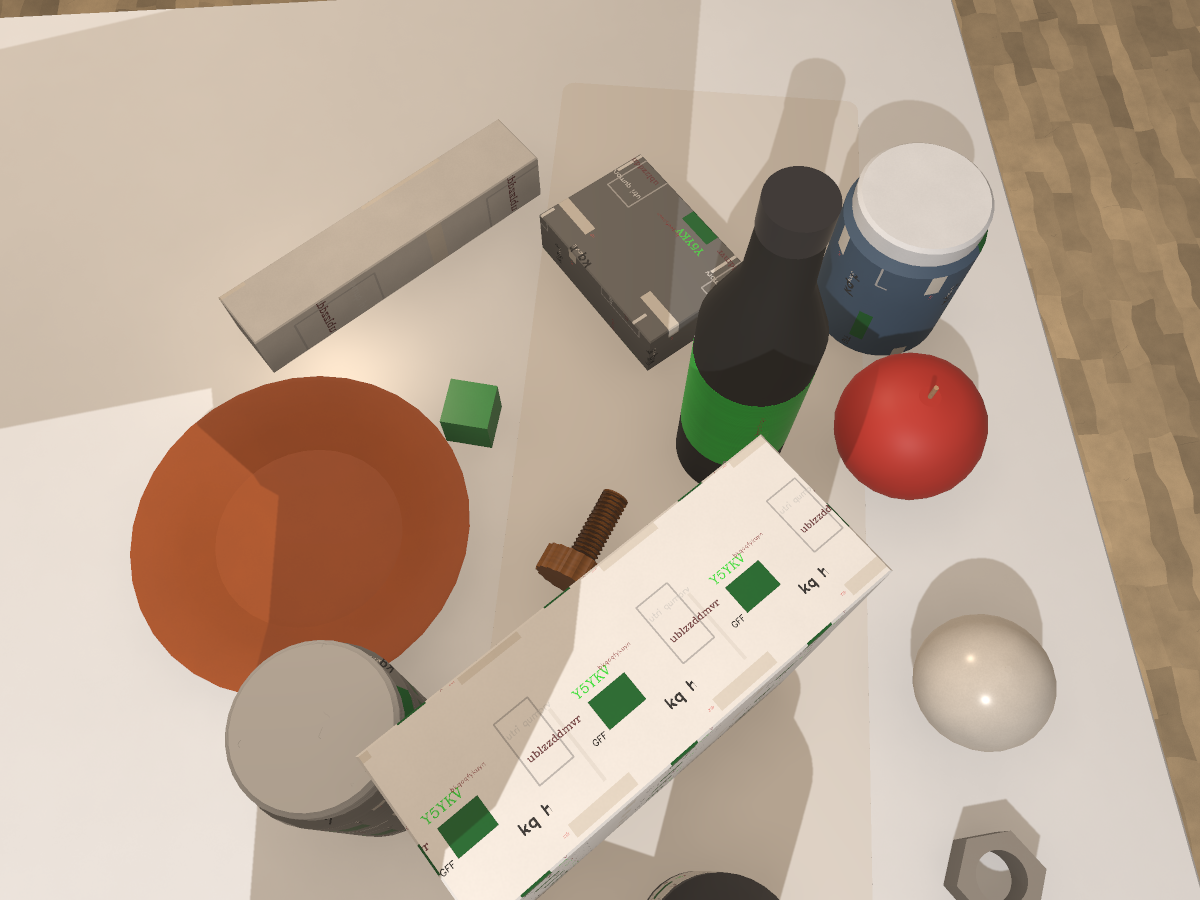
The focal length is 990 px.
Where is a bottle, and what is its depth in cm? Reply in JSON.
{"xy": [761, 327], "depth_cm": 41.5}
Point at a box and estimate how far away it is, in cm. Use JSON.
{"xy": [383, 245], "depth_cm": 58.7}
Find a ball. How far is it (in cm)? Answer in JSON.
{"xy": [984, 682], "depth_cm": 46.0}
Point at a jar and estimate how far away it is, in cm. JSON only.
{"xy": [317, 736], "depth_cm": 37.6}
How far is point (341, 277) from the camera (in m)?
0.578
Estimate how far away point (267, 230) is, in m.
0.635
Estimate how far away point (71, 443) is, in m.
0.577
